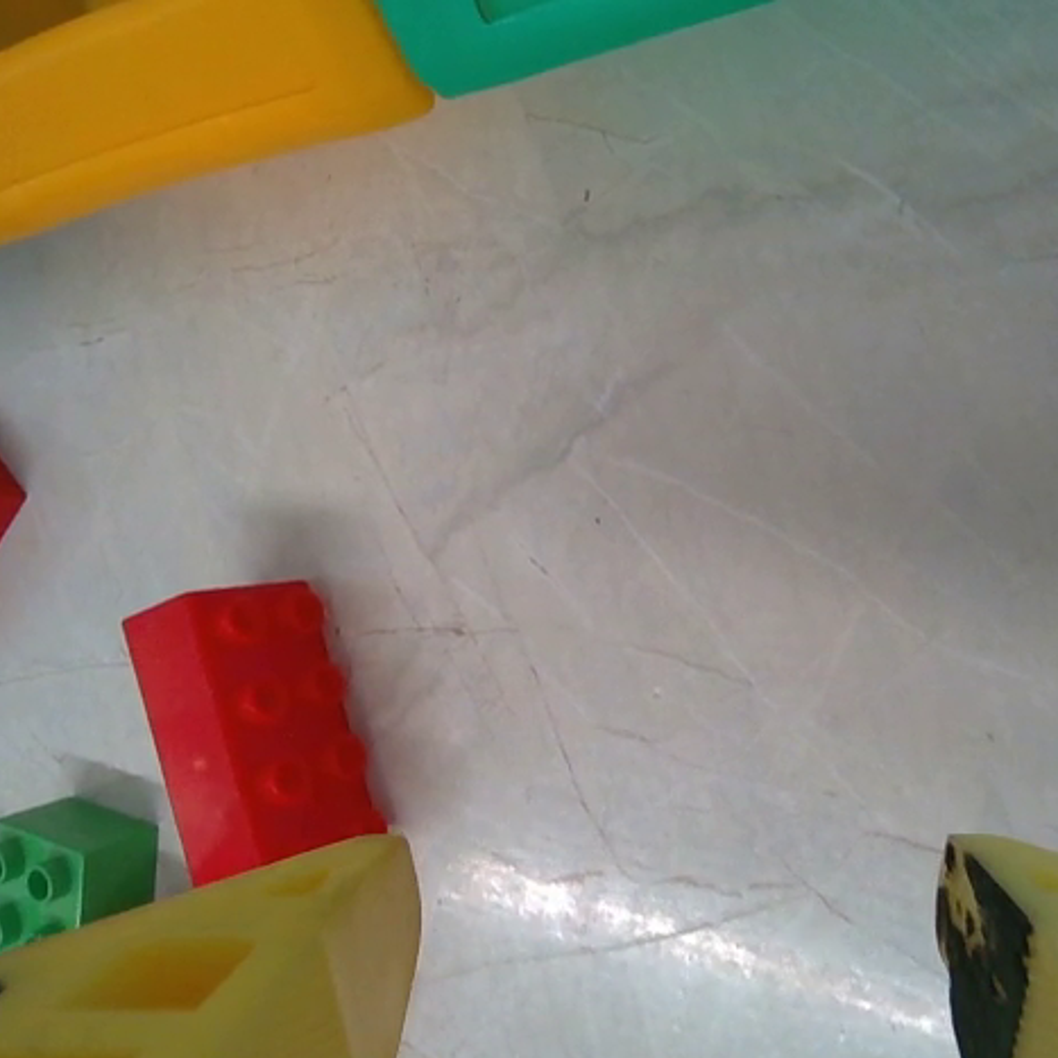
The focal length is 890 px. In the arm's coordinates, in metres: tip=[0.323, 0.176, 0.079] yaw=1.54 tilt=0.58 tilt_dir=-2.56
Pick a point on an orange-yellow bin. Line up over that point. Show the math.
Orange-yellow bin: pixel (87, 103)
Going straight down, the gripper lands at: (809, 748)
Gap right in the picture ≈ -0.119 m
Gap up in the picture ≈ 0.116 m
Picture right, in the arm's axes = (cos(yaw), sin(yaw)) = (cos(1.54), sin(1.54)) = (0.031, 1.000)
Picture up, in the arm's axes = (-sin(yaw), cos(yaw)) = (-1.000, 0.031)
Move = gap right × picture right + gap up × picture up = -0.119 × (0.031, 1.000) + 0.116 × (-1.000, 0.031) = (-0.120, -0.115) m
Goal = tip + move = (0.323, 0.176) + (-0.120, -0.115) = (0.203, 0.061) m
Length of the move = √((-0.120)² + (-0.115)²) = 0.166 m
Lined up already (within 0.02 m)? 0.166 ≥ 0.02, so no
